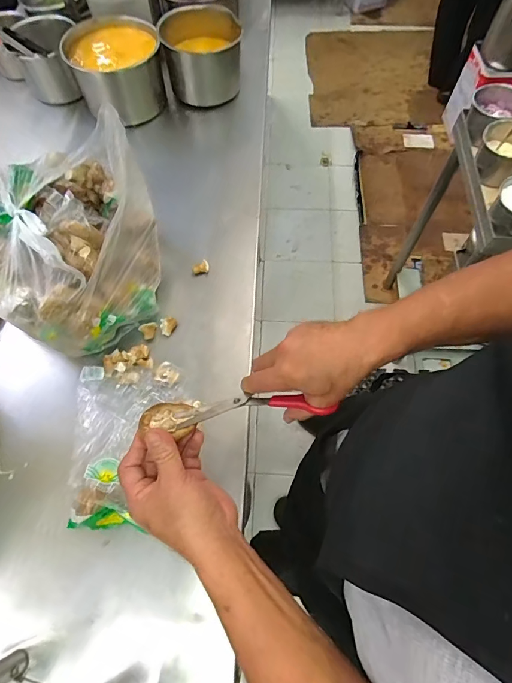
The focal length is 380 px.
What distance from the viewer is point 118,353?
0.603 m

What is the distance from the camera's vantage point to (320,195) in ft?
6.053

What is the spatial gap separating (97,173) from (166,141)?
340 mm

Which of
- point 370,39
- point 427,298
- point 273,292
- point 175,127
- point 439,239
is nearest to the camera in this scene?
point 427,298

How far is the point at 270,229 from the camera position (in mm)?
1722

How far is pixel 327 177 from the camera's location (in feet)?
6.260

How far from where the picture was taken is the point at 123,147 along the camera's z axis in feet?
1.629

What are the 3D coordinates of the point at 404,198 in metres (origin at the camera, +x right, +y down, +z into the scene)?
(0.717, -0.693, 1.860)

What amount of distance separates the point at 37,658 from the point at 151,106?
98.5 centimetres

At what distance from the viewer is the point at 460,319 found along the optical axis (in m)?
0.376

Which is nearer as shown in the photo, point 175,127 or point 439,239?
point 175,127

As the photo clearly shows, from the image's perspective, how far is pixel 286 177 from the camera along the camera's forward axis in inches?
73.13

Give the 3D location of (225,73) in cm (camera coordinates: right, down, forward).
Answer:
(-6.7, -58.9, 84.3)

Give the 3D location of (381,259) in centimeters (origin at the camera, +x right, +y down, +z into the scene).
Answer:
(56.4, -36.7, 172.8)

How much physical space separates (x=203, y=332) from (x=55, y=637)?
43.9 cm

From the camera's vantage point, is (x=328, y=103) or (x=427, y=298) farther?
(x=328, y=103)

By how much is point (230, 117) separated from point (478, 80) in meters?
1.368

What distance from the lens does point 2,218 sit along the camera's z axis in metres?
0.527

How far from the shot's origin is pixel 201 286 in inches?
26.32

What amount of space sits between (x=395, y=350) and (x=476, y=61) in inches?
78.51

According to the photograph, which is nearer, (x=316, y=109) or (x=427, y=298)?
(x=427, y=298)

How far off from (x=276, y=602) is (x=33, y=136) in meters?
1.105

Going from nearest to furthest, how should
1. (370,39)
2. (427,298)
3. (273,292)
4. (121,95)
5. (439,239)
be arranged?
(427,298)
(121,95)
(273,292)
(439,239)
(370,39)
